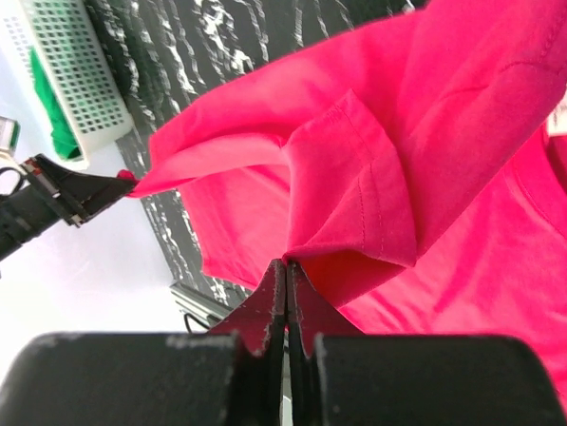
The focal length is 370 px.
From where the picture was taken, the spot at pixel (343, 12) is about 276 millimeters away.
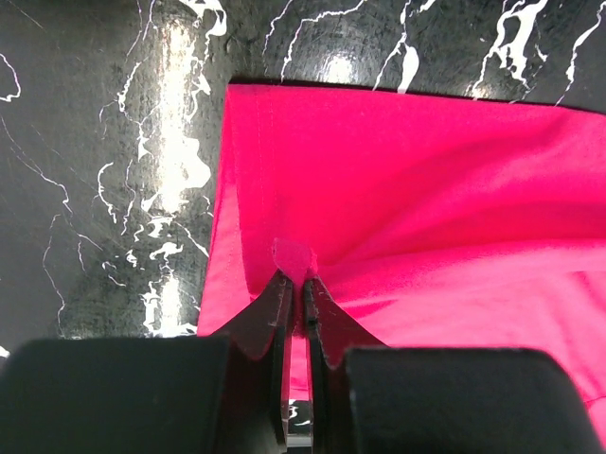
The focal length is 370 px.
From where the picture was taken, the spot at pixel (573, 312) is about 314 millimeters away.
